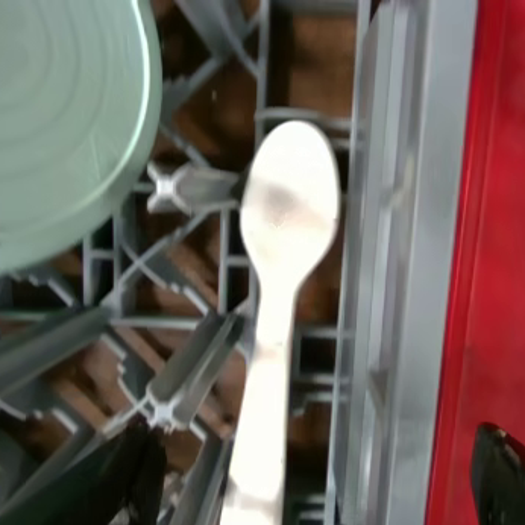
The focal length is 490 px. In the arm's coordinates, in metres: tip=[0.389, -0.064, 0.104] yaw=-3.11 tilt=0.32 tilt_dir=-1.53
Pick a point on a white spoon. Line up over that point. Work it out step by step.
White spoon: pixel (292, 198)
Spot straight below the gripper: (316, 328)
Gap right in the image ≈ -0.008 m
Gap up in the image ≈ 0.049 m
Image right, in the arm's axes = (cos(yaw), sin(yaw)) = (cos(-3.11), sin(-3.11)) = (-1.000, -0.032)
Image up, in the arm's axes = (-sin(yaw), cos(yaw)) = (0.032, -1.000)
Move = gap right × image right + gap up × image up = -0.008 × (-1.000, -0.032) + 0.049 × (0.032, -1.000) = (0.010, -0.049) m
Goal = tip + move = (0.389, -0.064) + (0.010, -0.049) = (0.399, -0.113) m
Length of the move = √(0.010² + (-0.049)²) = 0.050 m
Already lined up (within 0.02 m)? 0.050 ≥ 0.02, so no
